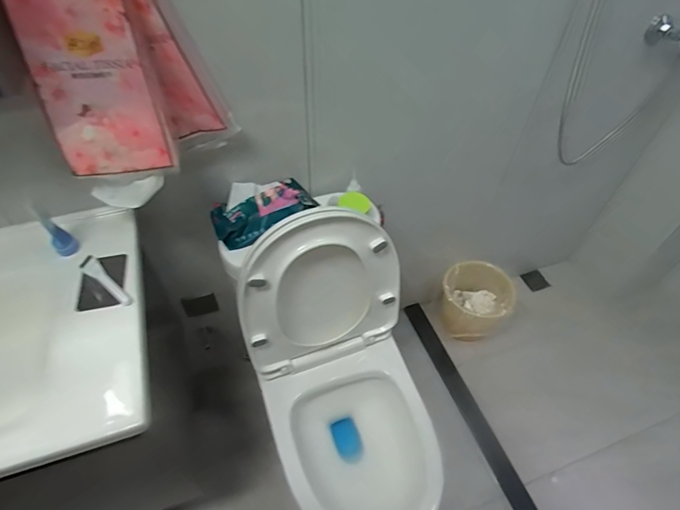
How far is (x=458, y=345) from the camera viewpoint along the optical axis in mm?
1574

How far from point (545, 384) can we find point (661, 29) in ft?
3.712

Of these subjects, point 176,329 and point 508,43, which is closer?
point 508,43

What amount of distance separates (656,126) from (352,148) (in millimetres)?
1084

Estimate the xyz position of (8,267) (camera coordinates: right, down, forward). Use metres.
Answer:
(-0.601, 0.023, 0.746)

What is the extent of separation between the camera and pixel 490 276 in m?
1.576

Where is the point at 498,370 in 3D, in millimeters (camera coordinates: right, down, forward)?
(586, 427, 1523)

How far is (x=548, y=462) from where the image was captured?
4.374 ft

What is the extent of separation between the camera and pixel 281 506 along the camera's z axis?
119.4cm

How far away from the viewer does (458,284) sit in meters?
1.602

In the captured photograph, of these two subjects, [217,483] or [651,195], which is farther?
[651,195]

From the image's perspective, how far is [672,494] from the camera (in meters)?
1.286

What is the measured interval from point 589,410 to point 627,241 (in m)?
0.637

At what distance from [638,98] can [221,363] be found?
4.786 feet

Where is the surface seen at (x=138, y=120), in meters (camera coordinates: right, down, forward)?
(-0.320, -0.214, 0.652)

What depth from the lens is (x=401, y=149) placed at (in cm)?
104.7

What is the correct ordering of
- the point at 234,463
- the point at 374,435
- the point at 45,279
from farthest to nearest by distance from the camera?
the point at 234,463, the point at 374,435, the point at 45,279

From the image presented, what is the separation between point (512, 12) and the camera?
0.890 meters

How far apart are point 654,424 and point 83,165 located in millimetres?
1817

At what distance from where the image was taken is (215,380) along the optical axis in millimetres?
1352

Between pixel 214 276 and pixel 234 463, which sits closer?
pixel 214 276

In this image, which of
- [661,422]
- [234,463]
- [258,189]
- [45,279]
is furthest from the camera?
[661,422]

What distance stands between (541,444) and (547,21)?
4.127 feet
